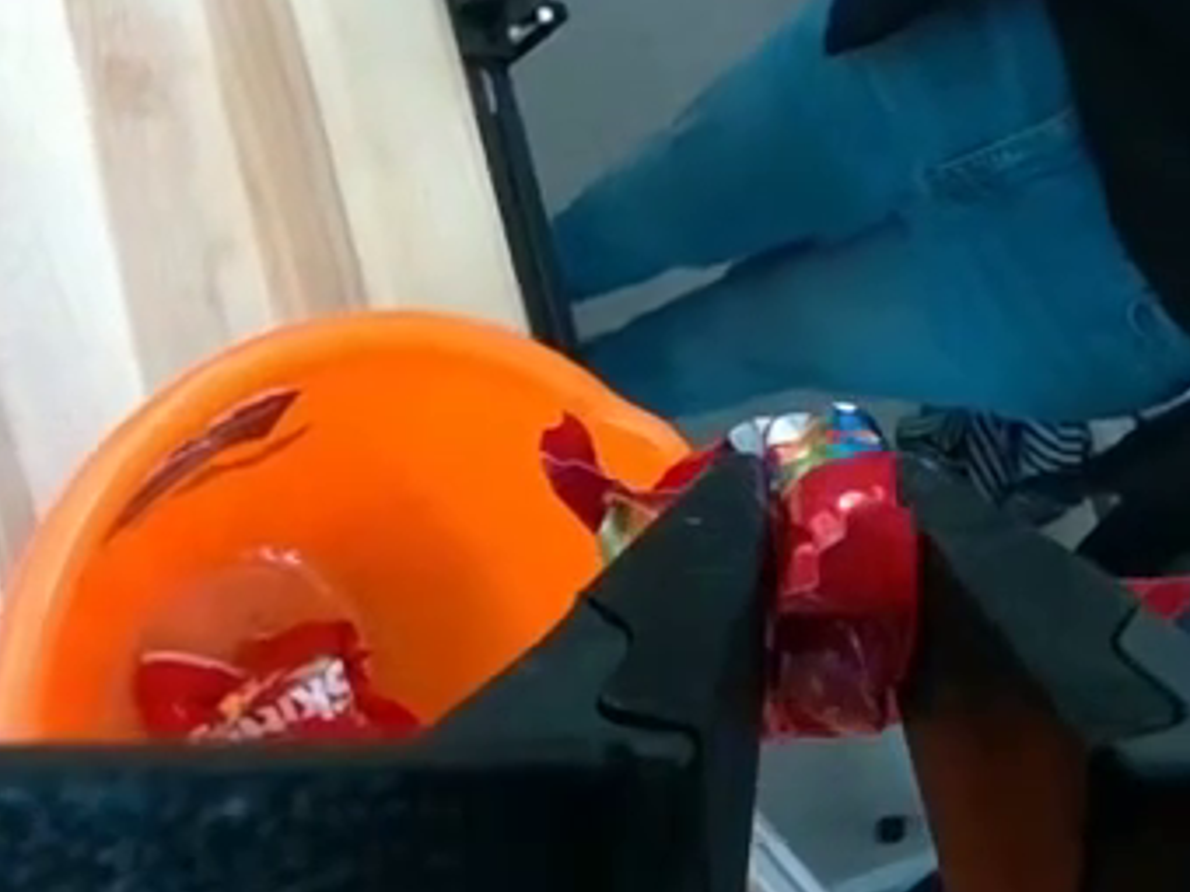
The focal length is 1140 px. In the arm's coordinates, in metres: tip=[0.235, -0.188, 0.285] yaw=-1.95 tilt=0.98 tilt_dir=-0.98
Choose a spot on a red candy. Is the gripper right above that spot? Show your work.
Red candy: pixel (827, 547)
Going straight down, the gripper lands at: (97, 687)
Error right in the image: about -0.014 m (as if seen from straight overhead; perspective puts the point's pixel right of the landing spot)
Error up in the image: about -0.008 m (as if seen from straight overhead; perspective puts the point's pixel above the landing spot)
Image right, in the arm's axes = (cos(yaw), sin(yaw)) = (cos(-1.95), sin(-1.95)) = (-0.370, -0.929)
Image up, in the arm's axes = (-sin(yaw), cos(yaw)) = (0.929, -0.370)
Move = error right * image right + error up * image up = -0.014 * (-0.370, -0.929) + (-0.008) * (0.929, -0.370) = (-0.002, 0.016) m
Goal = tip + move = (0.235, -0.188) + (-0.002, 0.016) = (0.233, -0.172) m
Distance to move = sqrt((-0.002)^2 + 0.016^2) = 0.016 m
Lined up (within 0.02 m)? 0.016 < 0.02, so yes
